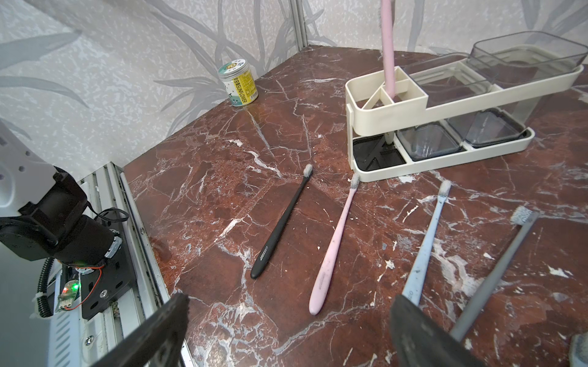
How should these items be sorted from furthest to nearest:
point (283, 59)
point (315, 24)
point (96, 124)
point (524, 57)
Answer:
1. point (283, 59)
2. point (315, 24)
3. point (96, 124)
4. point (524, 57)

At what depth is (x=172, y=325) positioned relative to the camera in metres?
0.083

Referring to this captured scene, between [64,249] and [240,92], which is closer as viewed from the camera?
[64,249]

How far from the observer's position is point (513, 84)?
231 millimetres

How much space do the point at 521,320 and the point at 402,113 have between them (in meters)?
0.210

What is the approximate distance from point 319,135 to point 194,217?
27.3 centimetres

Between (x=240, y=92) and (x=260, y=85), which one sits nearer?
(x=240, y=92)

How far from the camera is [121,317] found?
27.3 cm

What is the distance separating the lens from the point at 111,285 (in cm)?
29.7

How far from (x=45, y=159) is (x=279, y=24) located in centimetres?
74.6

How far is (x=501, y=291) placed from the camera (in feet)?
0.639

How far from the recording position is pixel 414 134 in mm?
313

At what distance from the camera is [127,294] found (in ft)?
0.961

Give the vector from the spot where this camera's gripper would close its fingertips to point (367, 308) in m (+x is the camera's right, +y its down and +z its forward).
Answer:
(0.082, 0.068, 0.118)

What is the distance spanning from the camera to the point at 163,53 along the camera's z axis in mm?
543

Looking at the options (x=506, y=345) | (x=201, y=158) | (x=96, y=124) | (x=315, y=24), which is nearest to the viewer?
(x=506, y=345)

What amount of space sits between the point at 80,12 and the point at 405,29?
74.1cm

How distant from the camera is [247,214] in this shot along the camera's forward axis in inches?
12.99

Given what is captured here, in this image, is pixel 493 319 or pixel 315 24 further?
pixel 315 24

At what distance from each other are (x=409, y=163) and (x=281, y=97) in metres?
0.370

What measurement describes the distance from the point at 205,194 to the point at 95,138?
1.266 ft

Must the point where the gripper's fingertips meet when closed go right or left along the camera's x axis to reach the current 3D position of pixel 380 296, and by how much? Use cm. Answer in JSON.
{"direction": "right", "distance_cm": 9.7}

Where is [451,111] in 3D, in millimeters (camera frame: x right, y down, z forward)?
(191, -79, 239)

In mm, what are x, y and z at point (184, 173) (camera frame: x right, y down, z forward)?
(-221, -23, 446)

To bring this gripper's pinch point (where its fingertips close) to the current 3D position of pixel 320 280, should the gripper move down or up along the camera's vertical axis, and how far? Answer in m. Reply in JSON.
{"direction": "down", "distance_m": 0.050}

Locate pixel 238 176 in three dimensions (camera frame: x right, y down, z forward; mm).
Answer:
(-92, -16, 395)

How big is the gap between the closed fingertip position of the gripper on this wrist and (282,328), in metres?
0.156
